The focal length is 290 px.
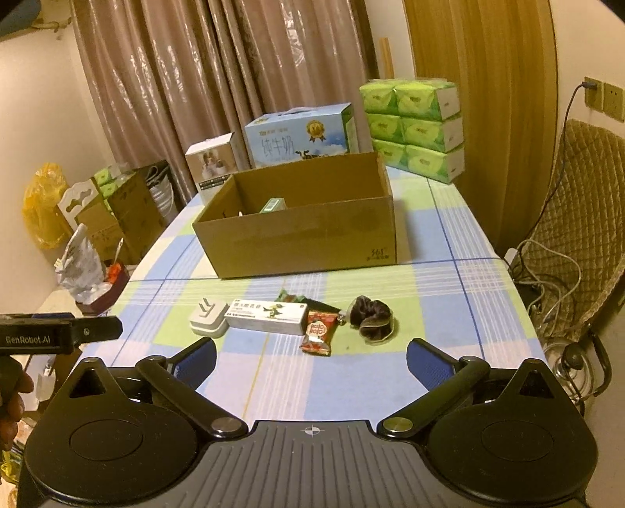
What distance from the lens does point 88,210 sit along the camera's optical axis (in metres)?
1.07

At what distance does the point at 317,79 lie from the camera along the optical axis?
51.41 inches

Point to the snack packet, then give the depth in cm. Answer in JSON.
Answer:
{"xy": [318, 332], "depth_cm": 38.8}

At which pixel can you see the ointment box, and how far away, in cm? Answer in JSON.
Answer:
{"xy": [268, 318], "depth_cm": 41.3}

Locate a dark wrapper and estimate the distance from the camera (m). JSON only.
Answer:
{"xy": [320, 305], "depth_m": 0.436}

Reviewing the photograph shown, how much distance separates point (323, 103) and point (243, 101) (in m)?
0.44

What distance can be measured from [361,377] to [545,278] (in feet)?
2.56

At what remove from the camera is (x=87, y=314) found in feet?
3.31

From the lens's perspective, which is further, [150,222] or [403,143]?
[150,222]

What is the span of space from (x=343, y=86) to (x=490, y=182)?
1.00 metres

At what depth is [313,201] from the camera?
646 mm

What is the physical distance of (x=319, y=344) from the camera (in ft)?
1.24

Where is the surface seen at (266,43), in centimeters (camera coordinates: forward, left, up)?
(119.6, 23.7, 120.7)

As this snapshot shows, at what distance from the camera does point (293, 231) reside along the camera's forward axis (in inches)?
17.89

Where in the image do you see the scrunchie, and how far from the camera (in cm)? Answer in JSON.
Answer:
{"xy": [371, 318], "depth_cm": 36.5}

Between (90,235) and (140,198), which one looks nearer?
(90,235)

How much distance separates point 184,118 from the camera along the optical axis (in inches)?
57.64

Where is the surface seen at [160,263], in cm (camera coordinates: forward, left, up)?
(64.6, 36.5, 1.8)

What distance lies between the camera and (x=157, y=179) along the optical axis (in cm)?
148.4

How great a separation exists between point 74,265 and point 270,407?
4.044ft

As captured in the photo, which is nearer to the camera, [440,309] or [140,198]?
[440,309]
